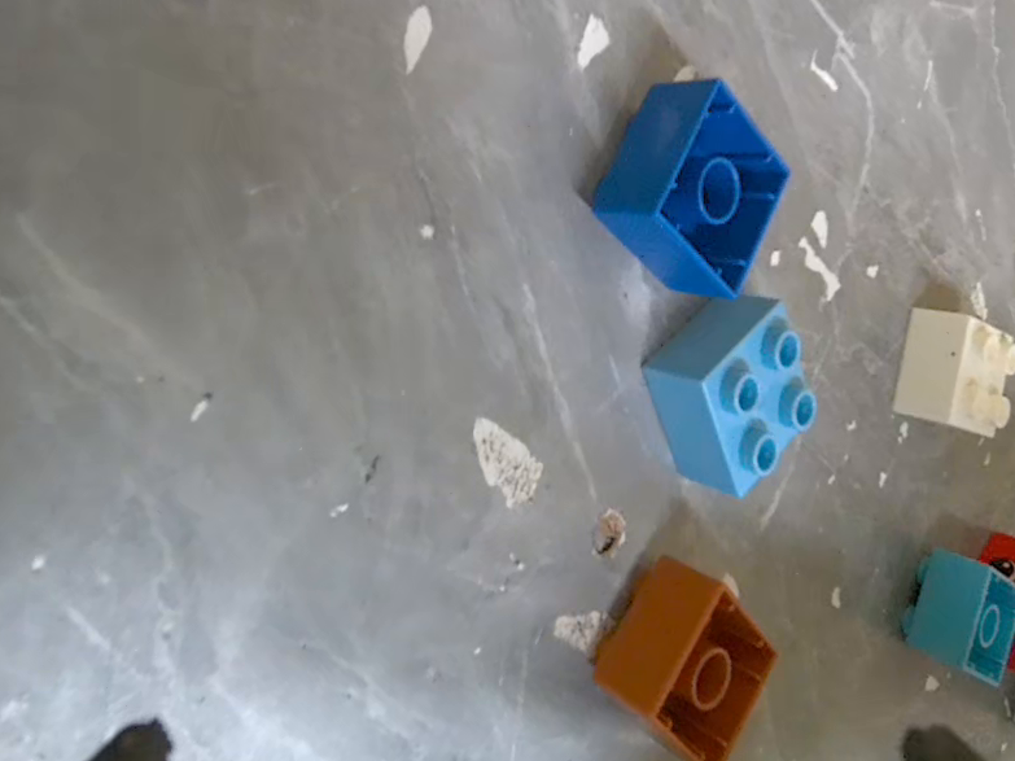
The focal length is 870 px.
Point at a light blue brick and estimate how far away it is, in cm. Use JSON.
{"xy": [726, 380], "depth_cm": 19.0}
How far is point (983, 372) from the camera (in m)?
0.267
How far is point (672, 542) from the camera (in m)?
0.214
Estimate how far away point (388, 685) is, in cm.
16.7
